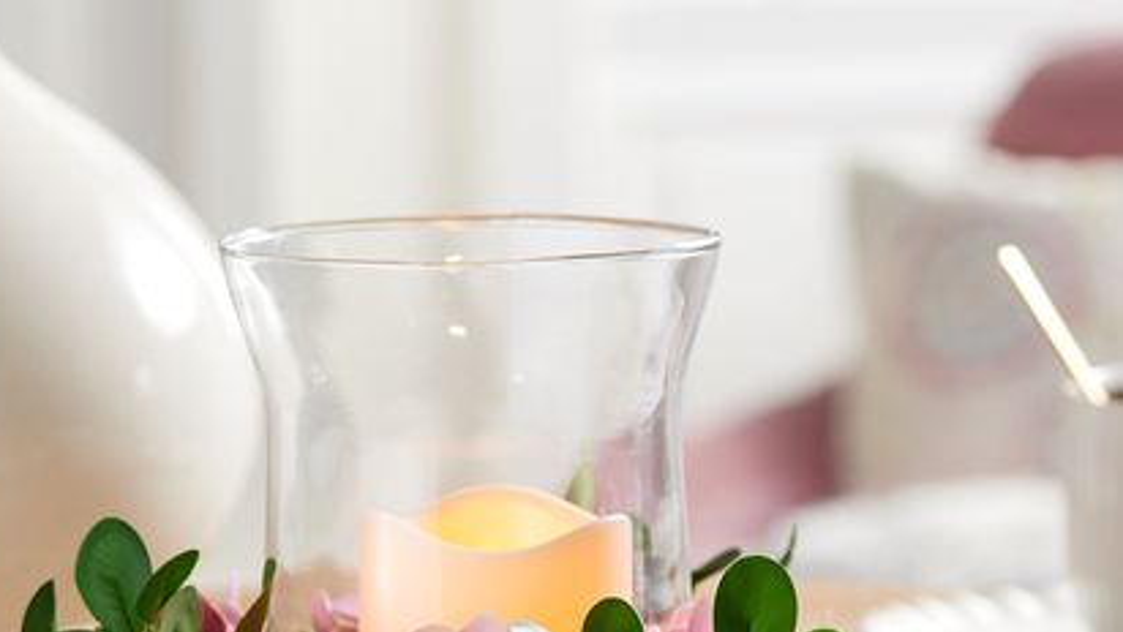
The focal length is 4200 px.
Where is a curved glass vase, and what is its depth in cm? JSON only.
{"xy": [475, 429], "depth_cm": 117.8}
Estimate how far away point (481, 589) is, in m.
1.173
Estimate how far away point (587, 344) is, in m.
1.164
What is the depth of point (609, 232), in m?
1.248
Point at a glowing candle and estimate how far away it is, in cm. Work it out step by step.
Position in the image: (489, 565)
Opposite edges: (361, 578), (631, 548)
Size in pixels = sqrt((631 - 361)^2 + (578 - 548)^2) = 272 px
Real size: about 7.6 cm
Depth = focal length * real size / size in pixels = 4200 * 7.6 / 272 = 117.4 cm
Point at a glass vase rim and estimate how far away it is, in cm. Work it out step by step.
Position in the image: (412, 224)
Opposite edges: (222, 246), (718, 235)
Size in pixels = sqrt((718 - 222)^2 + (246 - 235)^2) = 496 px
Real size: about 14.0 cm
Depth = focal length * real size / size in pixels = 4200 * 14.0 / 496 = 118.5 cm
